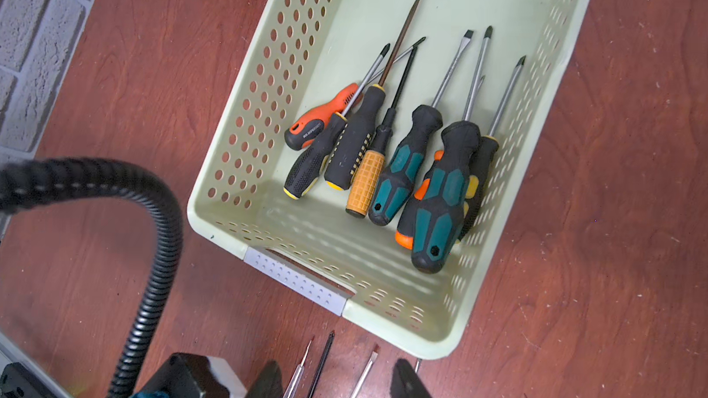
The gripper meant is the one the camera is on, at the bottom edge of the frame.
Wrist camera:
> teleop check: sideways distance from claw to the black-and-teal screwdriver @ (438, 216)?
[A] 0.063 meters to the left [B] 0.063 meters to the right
[B]
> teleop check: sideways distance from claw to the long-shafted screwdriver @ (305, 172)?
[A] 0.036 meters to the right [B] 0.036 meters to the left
[B]
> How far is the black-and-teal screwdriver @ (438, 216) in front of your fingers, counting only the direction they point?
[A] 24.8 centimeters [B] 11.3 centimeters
[B]
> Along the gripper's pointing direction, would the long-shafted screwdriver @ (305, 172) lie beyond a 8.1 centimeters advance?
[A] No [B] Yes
[B]
